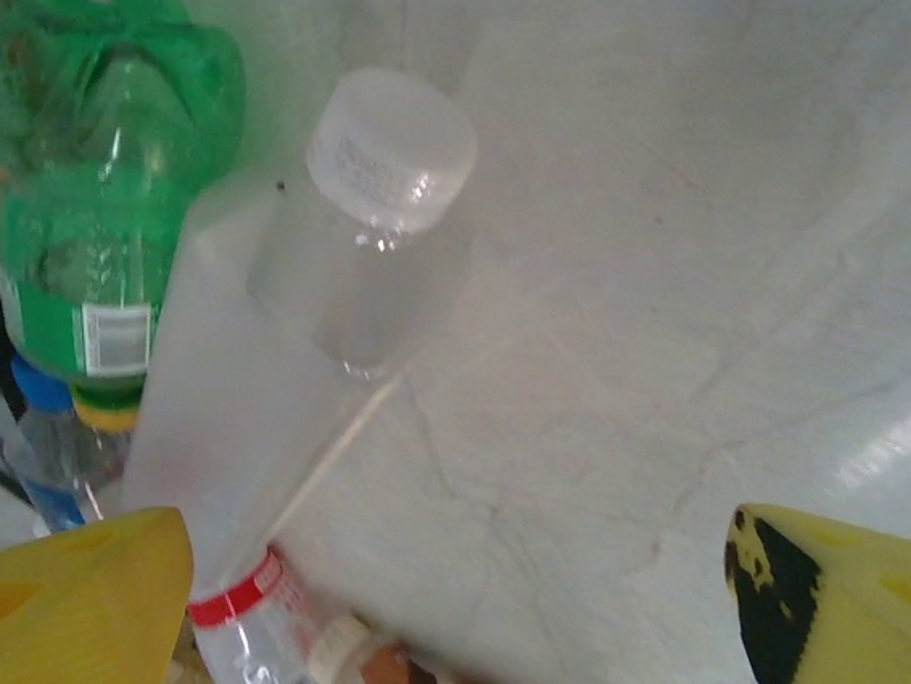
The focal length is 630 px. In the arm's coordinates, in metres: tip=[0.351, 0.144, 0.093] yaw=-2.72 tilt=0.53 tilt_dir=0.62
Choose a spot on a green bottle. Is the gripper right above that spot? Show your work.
Green bottle: at (102, 185)
Spot straight below the gripper: (620, 293)
Error right in the picture ≈ -0.109 m
Error up in the picture ≈ 0.025 m
Picture right, in the arm's axes = (cos(yaw), sin(yaw)) = (cos(-2.72), sin(-2.72)) = (-0.912, -0.409)
Picture up, in the arm's axes = (-sin(yaw), cos(yaw)) = (0.409, -0.912)
Move = error right × picture right + error up × picture up = -0.109 × (-0.912, -0.409) + 0.025 × (0.409, -0.912) = (0.110, 0.022) m
Goal = tip + move = (0.351, 0.144) + (0.110, 0.022) = (0.461, 0.166) m
Distance to move = √(0.110² + 0.022²) = 0.112 m
Lined up (within 0.02 m)? 0.112 ≥ 0.02, so no
